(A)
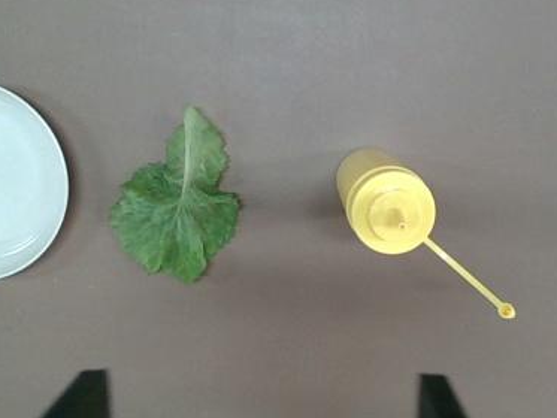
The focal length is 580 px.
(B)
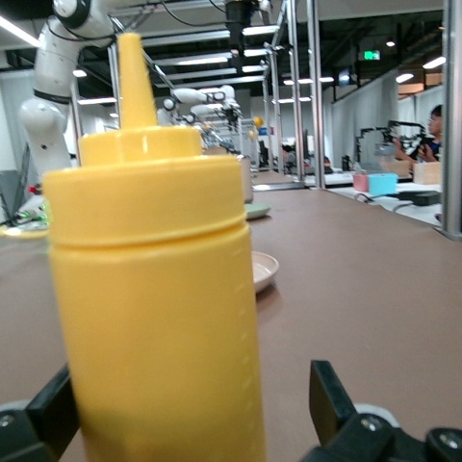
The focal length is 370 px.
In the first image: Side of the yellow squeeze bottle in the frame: right.
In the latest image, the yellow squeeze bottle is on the left.
